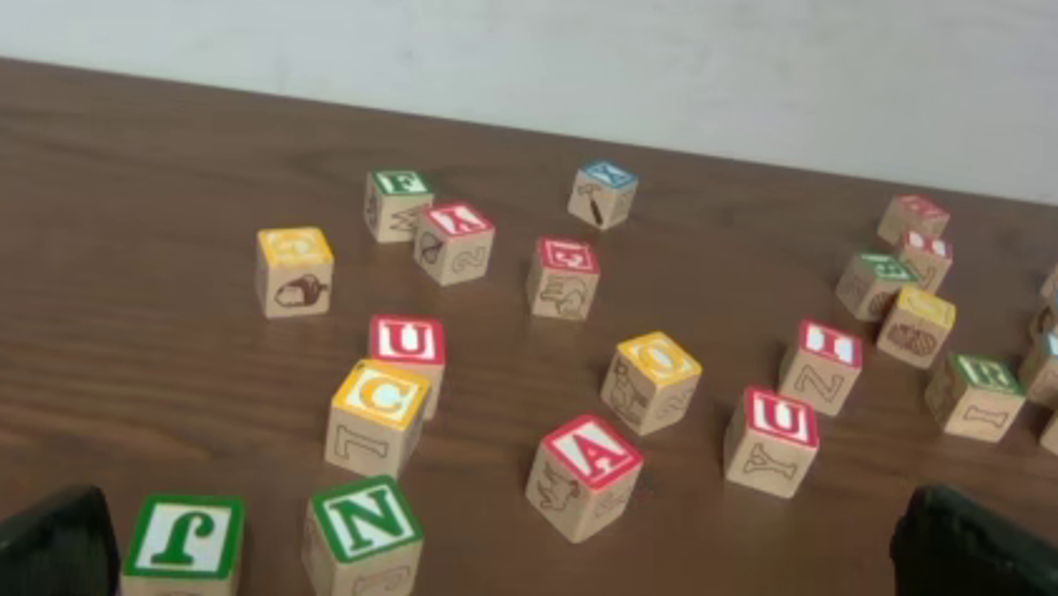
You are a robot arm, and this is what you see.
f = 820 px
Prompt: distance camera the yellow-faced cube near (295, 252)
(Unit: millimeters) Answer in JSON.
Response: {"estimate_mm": 375}

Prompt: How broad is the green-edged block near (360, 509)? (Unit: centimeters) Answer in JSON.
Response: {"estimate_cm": 2.7}

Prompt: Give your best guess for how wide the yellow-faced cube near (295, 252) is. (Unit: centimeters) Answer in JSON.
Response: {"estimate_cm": 3.4}

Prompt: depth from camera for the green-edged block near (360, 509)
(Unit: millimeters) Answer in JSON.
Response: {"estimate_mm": 262}

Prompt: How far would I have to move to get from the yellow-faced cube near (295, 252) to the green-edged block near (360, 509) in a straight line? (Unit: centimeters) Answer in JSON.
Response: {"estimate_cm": 14.8}

